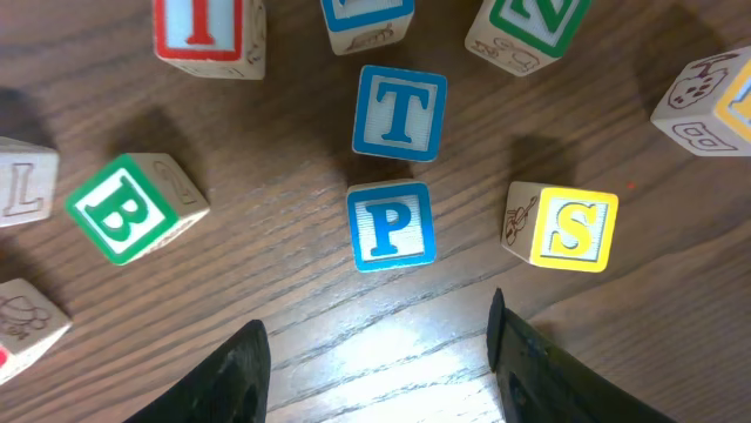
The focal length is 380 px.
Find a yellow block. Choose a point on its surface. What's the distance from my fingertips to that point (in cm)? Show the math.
Where the fingertips would meet: pixel (371, 349), depth ≈ 9.5 cm
Yellow block: pixel (575, 227), depth ≈ 13.9 cm
Forward = object depth - fingertip depth = 13.9 - 9.5 = 4.4 cm
Right of the fingertips ≈ 7.5 cm
Down from the fingertips ≈ -2.8 cm
Distance = √(forward² + right² + down²) = √(4.4² + 7.5² + (-2.8)²) = 9.1 cm
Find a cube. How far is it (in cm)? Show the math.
Pixel: (139, 203)
Edge pixels: (92, 241), (181, 170)
Size in pixels = √((181 - 92)² + (241 - 170)²) = 114 px
Physical size ≈ 4.1 cm
Distance from the camera = focal length × physical size / size in pixels = 380 × 4.1 / 114 = 13.7 cm
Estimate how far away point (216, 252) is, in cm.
16.5
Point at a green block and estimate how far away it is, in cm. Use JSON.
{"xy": [543, 25], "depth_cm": 12.8}
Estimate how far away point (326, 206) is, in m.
0.16
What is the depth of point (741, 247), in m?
0.17
